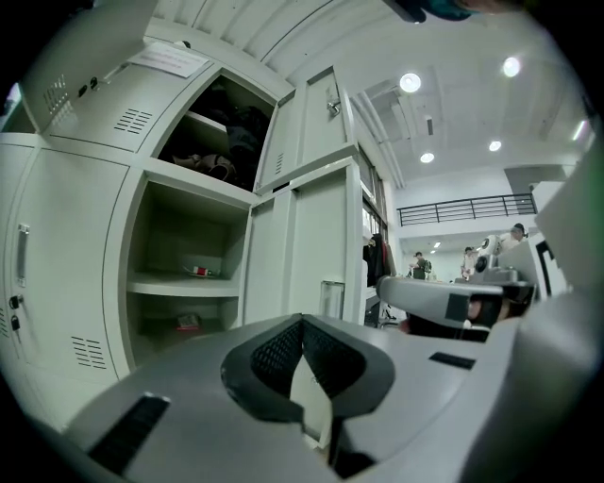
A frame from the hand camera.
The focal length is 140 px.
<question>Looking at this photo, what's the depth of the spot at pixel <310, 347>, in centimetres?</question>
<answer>Approximately 9.3 centimetres.</answer>
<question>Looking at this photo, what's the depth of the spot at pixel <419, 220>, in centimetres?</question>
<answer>Approximately 458.1 centimetres.</answer>
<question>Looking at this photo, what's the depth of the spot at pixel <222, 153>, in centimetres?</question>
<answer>Approximately 37.9 centimetres.</answer>
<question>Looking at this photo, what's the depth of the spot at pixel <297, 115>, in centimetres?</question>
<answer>Approximately 29.9 centimetres.</answer>
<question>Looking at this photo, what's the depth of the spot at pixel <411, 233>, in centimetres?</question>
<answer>Approximately 474.6 centimetres.</answer>
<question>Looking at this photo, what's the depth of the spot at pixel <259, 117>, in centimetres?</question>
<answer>Approximately 39.5 centimetres.</answer>
